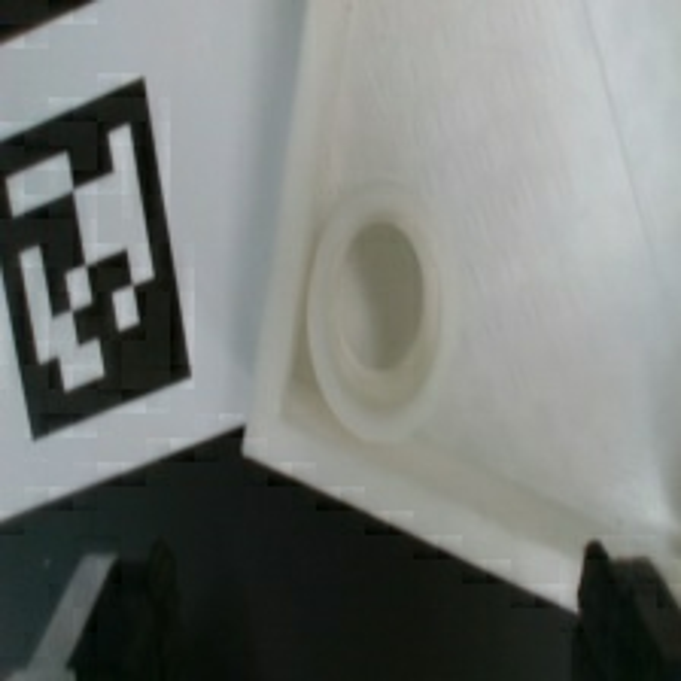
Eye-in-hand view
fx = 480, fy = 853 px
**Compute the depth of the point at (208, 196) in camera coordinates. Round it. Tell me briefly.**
About 13 cm from the camera.

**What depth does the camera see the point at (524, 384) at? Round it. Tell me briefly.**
Around 14 cm.

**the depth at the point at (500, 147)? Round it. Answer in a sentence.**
It's about 13 cm away.

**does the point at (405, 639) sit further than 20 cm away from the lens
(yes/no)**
No.

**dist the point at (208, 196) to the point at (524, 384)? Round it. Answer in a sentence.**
The distance is about 9 cm.

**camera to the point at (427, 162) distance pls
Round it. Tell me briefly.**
Somewhere near 13 cm.

